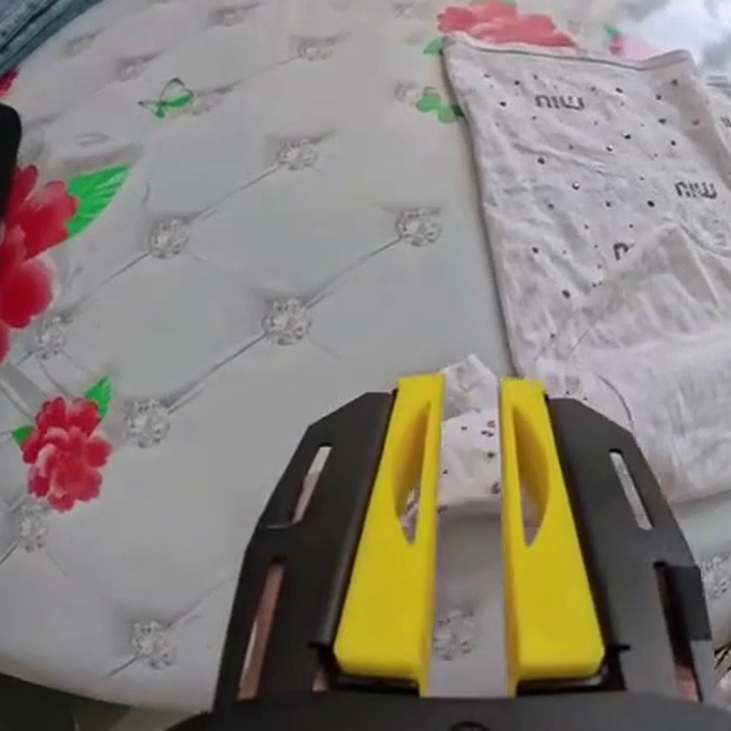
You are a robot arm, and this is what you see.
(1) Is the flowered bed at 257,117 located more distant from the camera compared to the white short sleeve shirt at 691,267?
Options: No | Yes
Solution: Yes
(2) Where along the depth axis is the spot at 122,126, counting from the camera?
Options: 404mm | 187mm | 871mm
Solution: 404mm
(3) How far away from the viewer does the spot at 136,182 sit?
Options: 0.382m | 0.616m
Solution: 0.382m
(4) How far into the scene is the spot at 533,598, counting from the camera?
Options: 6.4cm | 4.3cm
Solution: 6.4cm
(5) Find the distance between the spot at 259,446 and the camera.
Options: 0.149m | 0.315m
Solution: 0.315m
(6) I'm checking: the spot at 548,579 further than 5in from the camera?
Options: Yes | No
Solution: No
